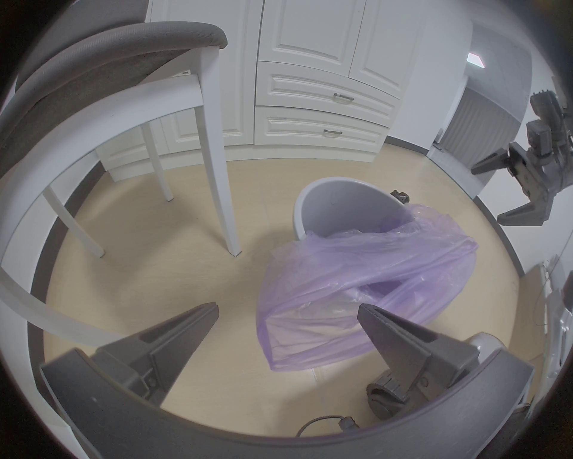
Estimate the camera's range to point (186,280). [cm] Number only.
34.0
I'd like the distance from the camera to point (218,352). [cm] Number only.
25.6
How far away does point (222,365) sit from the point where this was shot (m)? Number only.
0.240
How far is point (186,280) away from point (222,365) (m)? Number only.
0.216
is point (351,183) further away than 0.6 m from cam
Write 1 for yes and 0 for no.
0
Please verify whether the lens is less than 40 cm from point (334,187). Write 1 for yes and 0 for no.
1
